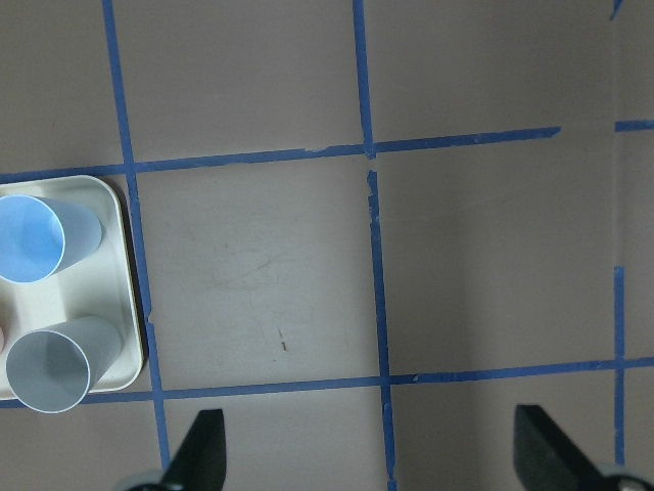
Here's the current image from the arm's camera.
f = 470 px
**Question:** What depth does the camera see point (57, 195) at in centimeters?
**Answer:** 48

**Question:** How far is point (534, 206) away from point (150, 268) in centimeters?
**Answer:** 39

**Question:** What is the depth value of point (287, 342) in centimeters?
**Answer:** 49

